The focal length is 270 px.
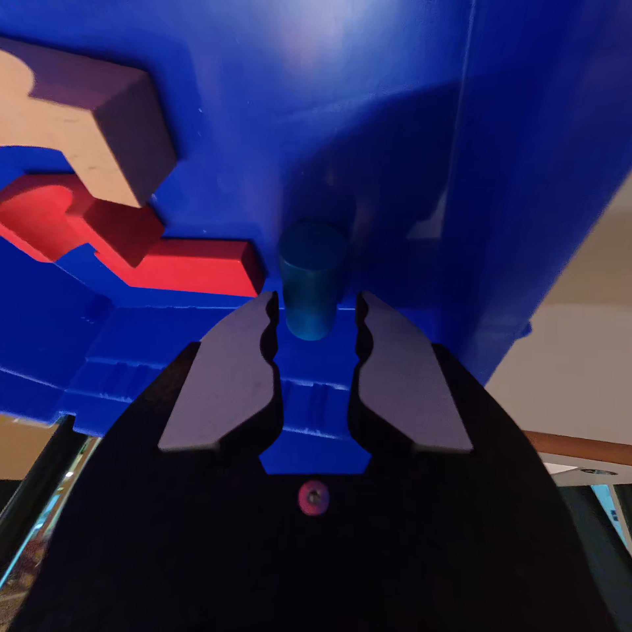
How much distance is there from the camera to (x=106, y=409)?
188 mm

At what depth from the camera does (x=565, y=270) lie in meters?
0.118

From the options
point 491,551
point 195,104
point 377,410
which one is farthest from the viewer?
point 195,104

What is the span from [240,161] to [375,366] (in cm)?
9.2

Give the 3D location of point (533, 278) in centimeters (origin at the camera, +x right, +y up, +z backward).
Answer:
(4.8, 0.8, -5.9)

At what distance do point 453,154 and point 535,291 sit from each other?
0.177ft

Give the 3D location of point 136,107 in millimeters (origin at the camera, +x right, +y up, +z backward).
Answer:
(-55, 64, -81)

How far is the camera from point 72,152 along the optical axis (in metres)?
0.079

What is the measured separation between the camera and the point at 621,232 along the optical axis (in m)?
0.099

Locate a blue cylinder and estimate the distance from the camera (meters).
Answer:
[309, 283], 0.111 meters

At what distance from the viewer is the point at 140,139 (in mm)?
86

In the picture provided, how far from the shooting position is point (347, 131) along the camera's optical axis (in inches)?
3.43

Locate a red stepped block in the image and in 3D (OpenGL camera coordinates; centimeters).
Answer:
(191, 270), at (-6.7, 2.5, -14.4)

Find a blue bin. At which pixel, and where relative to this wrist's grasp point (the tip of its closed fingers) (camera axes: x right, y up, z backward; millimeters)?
(376,102), offset (18, 53, 64)

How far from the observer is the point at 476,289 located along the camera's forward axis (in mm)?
73

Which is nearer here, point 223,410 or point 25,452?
point 223,410

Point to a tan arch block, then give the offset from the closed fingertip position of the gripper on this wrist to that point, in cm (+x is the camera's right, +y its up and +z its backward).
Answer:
(78, 130), offset (-6.4, 4.0, 7.1)

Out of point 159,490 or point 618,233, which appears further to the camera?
point 618,233

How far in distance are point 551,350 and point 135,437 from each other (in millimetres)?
223

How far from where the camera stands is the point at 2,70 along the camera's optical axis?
8.1 centimetres

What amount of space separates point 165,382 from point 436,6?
11.7 cm
